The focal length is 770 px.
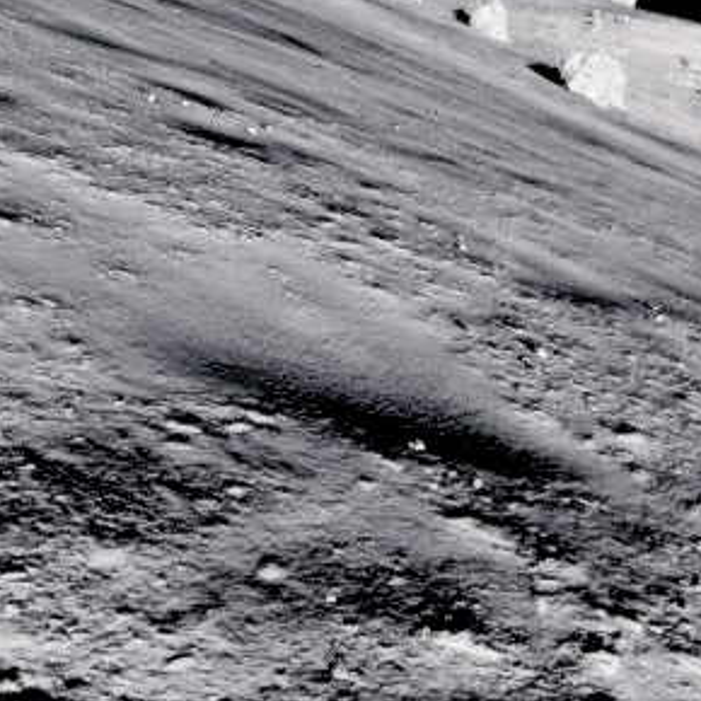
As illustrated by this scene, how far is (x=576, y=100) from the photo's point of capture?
121 ft

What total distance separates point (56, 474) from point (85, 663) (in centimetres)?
48

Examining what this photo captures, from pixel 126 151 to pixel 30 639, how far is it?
9.92 ft

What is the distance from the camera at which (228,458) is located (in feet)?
5.63

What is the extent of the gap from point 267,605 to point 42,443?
0.60 meters

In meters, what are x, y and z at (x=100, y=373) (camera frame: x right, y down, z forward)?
(-0.58, 0.07, 1.90)

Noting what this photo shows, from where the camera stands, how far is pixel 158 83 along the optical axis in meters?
5.65

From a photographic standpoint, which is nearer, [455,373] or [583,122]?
[455,373]

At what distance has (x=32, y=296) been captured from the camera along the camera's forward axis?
218 cm

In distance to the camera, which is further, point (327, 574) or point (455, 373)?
point (455, 373)

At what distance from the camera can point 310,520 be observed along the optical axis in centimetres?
158

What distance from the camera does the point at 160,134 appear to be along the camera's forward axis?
4369mm

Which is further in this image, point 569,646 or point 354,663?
point 569,646

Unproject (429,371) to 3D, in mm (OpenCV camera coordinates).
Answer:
(267, 84, 2596)

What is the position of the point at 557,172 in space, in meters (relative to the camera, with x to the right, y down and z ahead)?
(2.51, -2.03, 9.71)

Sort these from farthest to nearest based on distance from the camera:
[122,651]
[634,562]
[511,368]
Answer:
[511,368] > [634,562] > [122,651]

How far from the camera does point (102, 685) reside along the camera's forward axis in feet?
3.62

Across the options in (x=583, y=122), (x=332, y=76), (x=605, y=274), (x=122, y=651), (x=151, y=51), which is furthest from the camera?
(x=583, y=122)

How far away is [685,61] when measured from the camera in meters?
61.3

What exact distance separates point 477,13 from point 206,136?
5087 centimetres

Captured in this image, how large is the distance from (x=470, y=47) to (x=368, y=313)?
3922 cm

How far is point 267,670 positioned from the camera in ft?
3.92

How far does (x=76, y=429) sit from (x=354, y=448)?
0.64m
